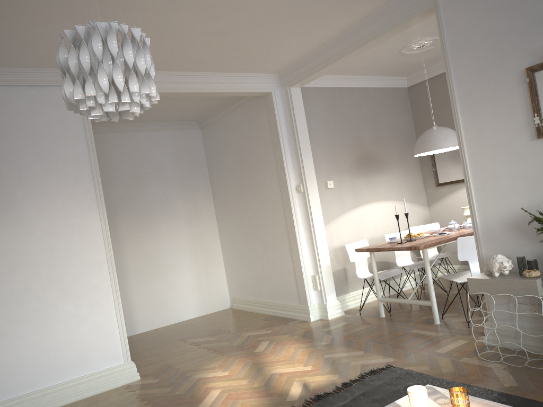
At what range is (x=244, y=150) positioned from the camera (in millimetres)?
6003

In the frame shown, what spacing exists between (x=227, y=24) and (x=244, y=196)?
2.78 metres

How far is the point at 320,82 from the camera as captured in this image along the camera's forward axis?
562 cm

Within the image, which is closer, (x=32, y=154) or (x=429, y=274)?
(x=32, y=154)

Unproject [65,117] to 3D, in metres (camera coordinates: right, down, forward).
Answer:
(-1.80, -0.82, 4.11)

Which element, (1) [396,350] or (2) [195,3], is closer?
(2) [195,3]

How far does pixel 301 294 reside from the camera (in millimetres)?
5361

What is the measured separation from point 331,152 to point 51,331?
139 inches

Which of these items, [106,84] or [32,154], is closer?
[106,84]

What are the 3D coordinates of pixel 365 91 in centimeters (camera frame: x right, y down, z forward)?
(122, -155, 608)

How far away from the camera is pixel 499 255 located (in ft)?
10.4

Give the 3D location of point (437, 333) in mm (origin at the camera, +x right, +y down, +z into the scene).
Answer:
(1425, 1055, 4042)

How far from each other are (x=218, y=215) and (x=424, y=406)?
5.62 meters

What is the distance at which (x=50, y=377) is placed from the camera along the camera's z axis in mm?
3846

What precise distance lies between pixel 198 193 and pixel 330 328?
9.85ft

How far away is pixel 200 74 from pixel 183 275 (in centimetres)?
298

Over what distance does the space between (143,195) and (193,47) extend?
285cm

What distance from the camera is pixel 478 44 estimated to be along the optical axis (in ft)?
10.9

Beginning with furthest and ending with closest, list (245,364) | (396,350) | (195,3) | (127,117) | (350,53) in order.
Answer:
(350,53) > (245,364) > (396,350) > (195,3) > (127,117)

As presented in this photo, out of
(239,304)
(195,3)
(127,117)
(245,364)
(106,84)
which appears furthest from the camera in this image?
(239,304)

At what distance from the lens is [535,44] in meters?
3.01

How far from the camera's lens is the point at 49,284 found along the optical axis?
3913 millimetres

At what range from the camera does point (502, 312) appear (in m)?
3.46
